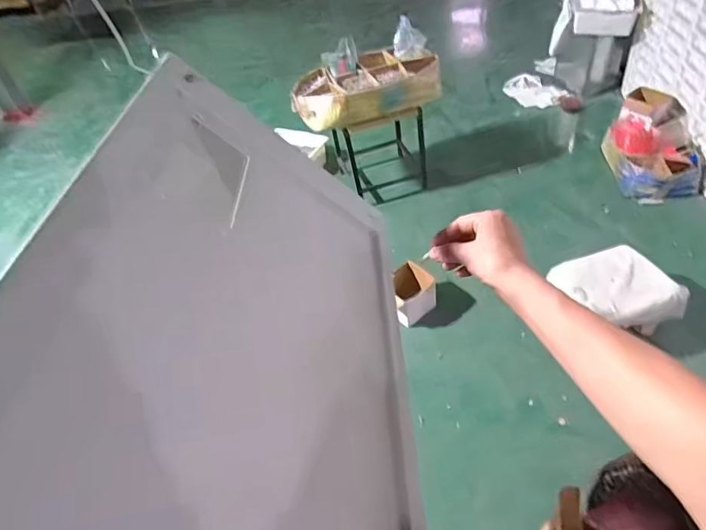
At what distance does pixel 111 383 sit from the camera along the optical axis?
273 millimetres

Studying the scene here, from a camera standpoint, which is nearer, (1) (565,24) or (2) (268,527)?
(2) (268,527)

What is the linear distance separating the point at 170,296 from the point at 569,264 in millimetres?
1315

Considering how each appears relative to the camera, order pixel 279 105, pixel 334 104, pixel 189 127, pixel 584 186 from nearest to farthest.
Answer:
pixel 189 127 < pixel 334 104 < pixel 584 186 < pixel 279 105

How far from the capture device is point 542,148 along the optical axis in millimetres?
2406

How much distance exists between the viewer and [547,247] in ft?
5.42

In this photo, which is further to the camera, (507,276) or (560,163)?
(560,163)

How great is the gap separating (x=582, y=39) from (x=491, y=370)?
1843mm

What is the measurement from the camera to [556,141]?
7.885ft

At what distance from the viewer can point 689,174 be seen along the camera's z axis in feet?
5.62

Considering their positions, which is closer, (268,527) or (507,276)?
(268,527)

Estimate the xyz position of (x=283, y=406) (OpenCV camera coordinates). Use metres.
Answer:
(-0.049, 0.102, 0.344)

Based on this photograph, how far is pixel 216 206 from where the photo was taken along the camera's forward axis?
421 millimetres

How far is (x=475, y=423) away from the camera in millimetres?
1216

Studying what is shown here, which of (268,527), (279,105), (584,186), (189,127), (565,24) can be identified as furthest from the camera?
(279,105)

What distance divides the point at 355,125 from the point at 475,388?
1008 mm

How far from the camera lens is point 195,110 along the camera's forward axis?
0.47 meters

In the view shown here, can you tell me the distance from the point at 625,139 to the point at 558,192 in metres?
0.33

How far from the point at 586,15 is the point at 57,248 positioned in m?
2.46

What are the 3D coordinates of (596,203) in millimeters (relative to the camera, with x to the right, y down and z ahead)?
(952, -240, 1757)

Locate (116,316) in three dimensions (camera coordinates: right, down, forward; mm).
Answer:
(-139, 31, 292)

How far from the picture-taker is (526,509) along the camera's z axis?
1.09 meters

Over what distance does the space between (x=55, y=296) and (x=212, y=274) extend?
112mm
